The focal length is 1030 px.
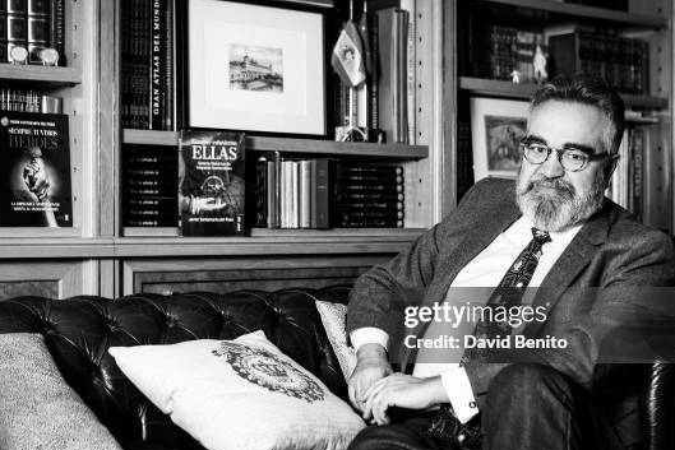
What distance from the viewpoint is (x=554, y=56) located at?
372 cm

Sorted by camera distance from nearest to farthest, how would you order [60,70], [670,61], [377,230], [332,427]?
[332,427], [60,70], [377,230], [670,61]

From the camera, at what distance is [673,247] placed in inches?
86.2

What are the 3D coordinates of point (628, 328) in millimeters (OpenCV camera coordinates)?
(583, 207, 2073)

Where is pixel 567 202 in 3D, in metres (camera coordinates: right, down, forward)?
(0.51, -0.05, 2.31)

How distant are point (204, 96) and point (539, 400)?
1440mm

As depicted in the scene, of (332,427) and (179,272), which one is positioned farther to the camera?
(179,272)

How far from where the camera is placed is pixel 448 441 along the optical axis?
2.06m

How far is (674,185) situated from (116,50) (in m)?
2.19

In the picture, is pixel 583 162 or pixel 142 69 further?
pixel 142 69

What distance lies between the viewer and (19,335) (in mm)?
2054

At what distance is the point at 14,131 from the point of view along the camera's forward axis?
259cm

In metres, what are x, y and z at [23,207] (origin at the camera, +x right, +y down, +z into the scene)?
(-0.80, -0.05, 2.60)

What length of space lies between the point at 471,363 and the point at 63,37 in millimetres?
1385

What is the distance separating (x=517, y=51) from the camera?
361cm

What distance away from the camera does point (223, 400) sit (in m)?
2.01

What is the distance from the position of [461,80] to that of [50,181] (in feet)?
4.46

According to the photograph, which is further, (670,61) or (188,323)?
(670,61)

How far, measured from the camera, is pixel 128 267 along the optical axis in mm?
2706

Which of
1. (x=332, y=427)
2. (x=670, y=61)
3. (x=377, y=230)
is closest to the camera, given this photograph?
(x=332, y=427)

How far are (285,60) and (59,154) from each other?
0.73 m

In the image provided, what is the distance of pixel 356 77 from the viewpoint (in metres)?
3.12

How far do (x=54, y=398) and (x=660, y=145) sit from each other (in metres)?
2.68
